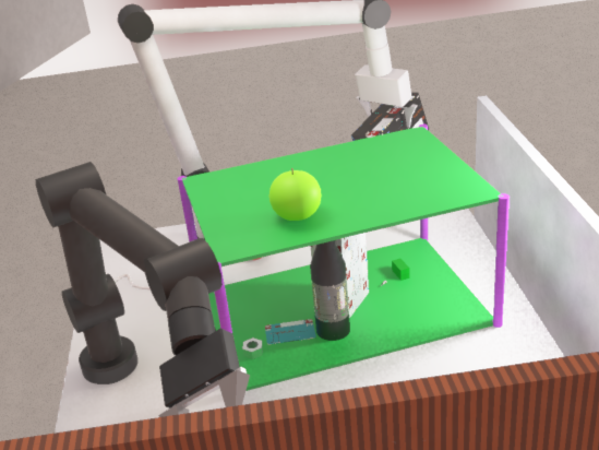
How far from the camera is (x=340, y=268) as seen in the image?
1.317 metres

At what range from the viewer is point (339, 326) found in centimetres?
136.7

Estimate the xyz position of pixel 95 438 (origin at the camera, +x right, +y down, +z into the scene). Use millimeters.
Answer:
(-142, 149, 551)

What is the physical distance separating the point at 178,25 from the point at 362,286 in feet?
1.891

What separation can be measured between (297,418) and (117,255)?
3.974 feet

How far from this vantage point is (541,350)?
4.352 ft

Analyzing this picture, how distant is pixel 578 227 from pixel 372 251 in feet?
1.403

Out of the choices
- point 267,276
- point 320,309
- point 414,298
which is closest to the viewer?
point 320,309

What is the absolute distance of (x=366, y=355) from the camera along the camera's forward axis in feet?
4.399

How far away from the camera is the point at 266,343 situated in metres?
1.390

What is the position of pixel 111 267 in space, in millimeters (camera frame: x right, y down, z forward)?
(-394, 88, 1660)

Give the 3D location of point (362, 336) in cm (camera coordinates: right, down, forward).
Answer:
(10.9, 19.3, 138.3)

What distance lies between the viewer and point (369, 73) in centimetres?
163.4

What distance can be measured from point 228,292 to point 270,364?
23.4 cm

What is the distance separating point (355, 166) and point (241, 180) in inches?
7.84

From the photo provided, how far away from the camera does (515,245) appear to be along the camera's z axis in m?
1.632

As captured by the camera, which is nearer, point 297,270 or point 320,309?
point 320,309

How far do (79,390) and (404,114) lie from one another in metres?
0.859

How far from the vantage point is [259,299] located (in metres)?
1.503

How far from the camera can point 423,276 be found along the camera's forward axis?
152.0cm

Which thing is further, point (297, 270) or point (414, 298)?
point (297, 270)

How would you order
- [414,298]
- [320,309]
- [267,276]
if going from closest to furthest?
[320,309] < [414,298] < [267,276]
